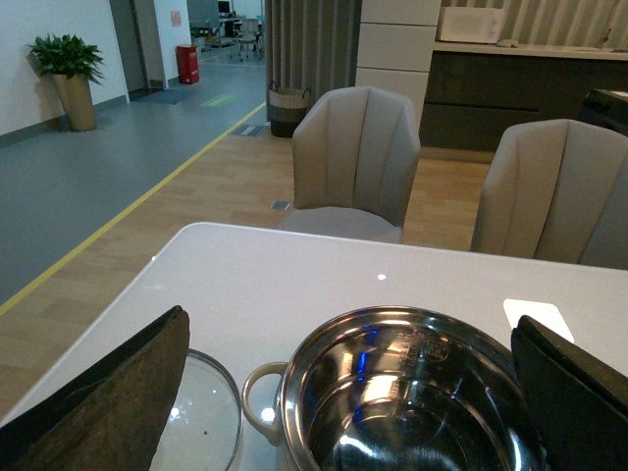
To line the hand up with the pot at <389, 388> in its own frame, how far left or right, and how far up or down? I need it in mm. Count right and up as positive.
[75, -285]
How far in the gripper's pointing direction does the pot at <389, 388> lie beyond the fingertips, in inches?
8.4
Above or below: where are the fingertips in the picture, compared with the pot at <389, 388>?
above
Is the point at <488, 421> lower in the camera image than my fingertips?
yes
